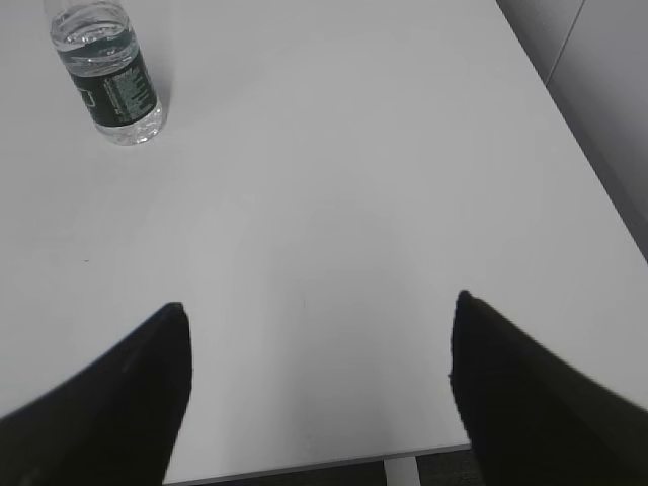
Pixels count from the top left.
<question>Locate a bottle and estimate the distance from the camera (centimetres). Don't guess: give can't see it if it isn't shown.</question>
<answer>(109, 77), 39.6cm</answer>
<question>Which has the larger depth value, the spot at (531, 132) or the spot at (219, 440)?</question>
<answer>spot at (531, 132)</answer>
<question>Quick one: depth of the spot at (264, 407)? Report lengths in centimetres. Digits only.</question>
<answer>32.4</answer>
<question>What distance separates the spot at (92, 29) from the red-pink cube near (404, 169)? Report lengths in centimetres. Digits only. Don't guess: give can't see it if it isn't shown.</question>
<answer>can't see it</answer>
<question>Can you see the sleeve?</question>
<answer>no</answer>
